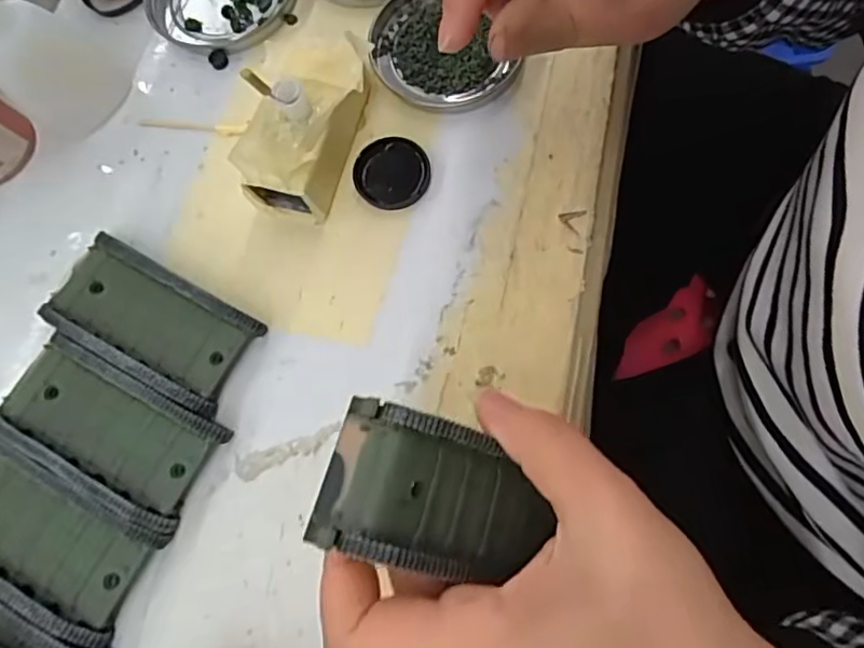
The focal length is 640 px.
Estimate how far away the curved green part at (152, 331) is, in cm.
28.3
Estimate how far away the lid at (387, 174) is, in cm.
31.0
